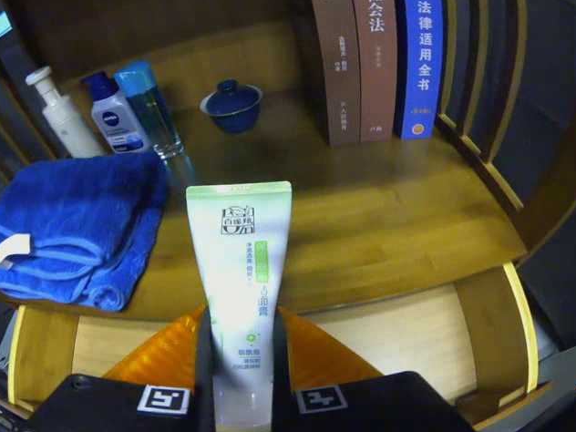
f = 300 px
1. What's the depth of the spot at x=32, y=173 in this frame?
Close to 0.228 m.
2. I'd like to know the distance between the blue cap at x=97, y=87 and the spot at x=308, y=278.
My estimate is 0.323 m.
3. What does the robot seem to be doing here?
It seems to be picking up or placing a tube of facial cleanser or cream at a wooden shelf.
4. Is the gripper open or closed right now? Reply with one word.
Closed
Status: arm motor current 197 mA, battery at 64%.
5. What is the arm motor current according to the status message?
It is 197 mA
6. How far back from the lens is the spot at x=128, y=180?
About 0.234 m.
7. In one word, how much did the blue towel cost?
Unknown
